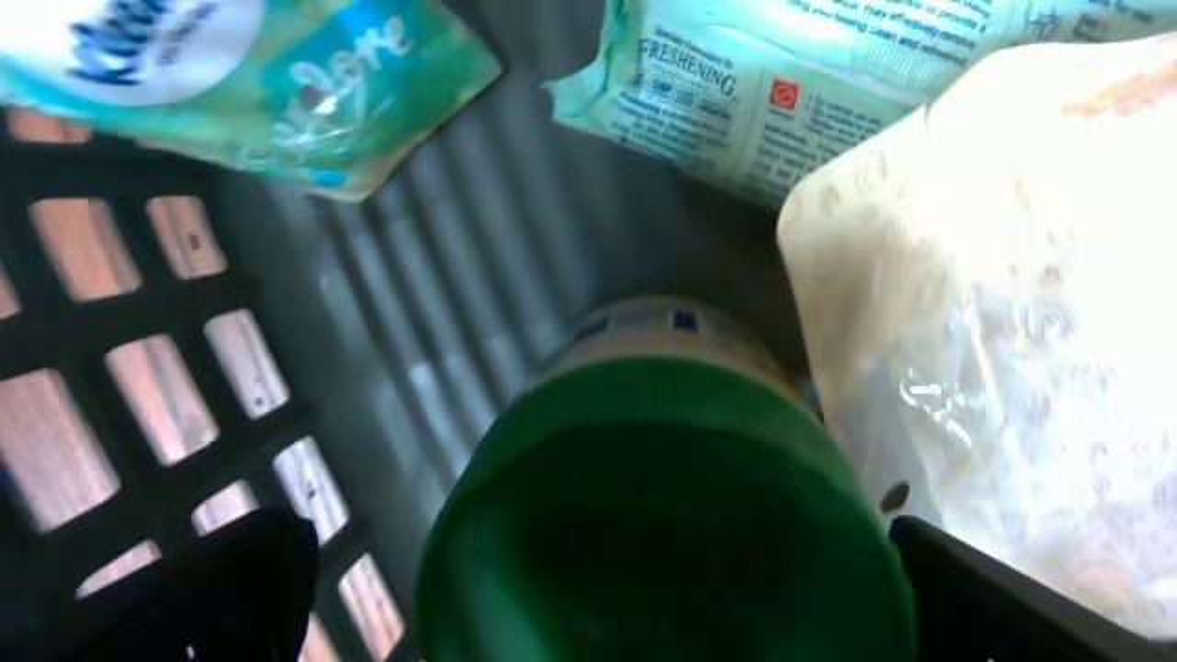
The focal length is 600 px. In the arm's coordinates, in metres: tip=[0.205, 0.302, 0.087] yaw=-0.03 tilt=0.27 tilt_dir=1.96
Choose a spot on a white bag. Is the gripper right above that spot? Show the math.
White bag: at (1012, 315)
Spot straight below the gripper: (584, 544)
Offset right in the image ≈ 0.070 m
Offset up in the image ≈ 0.036 m
Image right, in the arm's axes = (cos(yaw), sin(yaw)) = (cos(-0.03), sin(-0.03)) = (1.000, -0.030)
Image up, in the arm's axes = (-sin(yaw), cos(yaw)) = (0.030, 1.000)
Move = offset right * image right + offset up * image up = 0.070 * (1.000, -0.030) + 0.036 * (0.030, 1.000) = (0.071, 0.034) m
New position = tip + move = (0.205, 0.302) + (0.071, 0.034) = (0.276, 0.336) m
Length of the move = sqrt(0.071^2 + 0.034^2) = 0.079 m
Lined up (within 0.02 m)? 0.079 >= 0.02, so no
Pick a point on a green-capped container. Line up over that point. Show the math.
Green-capped container: at (633, 467)
Spot straight below the gripper: (584, 544)
Offset right in the image ≈ 0.007 m
Offset up in the image ≈ 0.022 m
Image right, in the arm's axes = (cos(yaw), sin(yaw)) = (cos(-0.03), sin(-0.03)) = (1.000, -0.030)
Image up, in the arm's axes = (-sin(yaw), cos(yaw)) = (0.030, 1.000)
Move = offset right * image right + offset up * image up = 0.007 * (1.000, -0.030) + 0.022 * (0.030, 1.000) = (0.008, 0.022) m
New position = tip + move = (0.205, 0.302) + (0.008, 0.022) = (0.213, 0.324) m
Length of the move = sqrt(0.008^2 + 0.022^2) = 0.023 m
Lined up to begin with (within 0.02 m)? 0.023 >= 0.02, so no
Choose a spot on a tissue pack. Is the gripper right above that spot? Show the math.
Tissue pack: at (239, 67)
Spot straight below the gripper: (584, 544)
Offset right in the image ≈ -0.060 m
Offset up in the image ≈ 0.075 m
Image right, in the arm's axes = (cos(yaw), sin(yaw)) = (cos(-0.03), sin(-0.03)) = (1.000, -0.030)
Image up, in the arm's axes = (-sin(yaw), cos(yaw)) = (0.030, 1.000)
Move = offset right * image right + offset up * image up = -0.060 * (1.000, -0.030) + 0.075 * (0.030, 1.000) = (-0.058, 0.077) m
New position = tip + move = (0.205, 0.302) + (-0.058, 0.077) = (0.147, 0.379) m
Length of the move = sqrt((-0.058)^2 + 0.077^2) = 0.096 m
Lined up (within 0.02 m)? 0.096 >= 0.02, so no
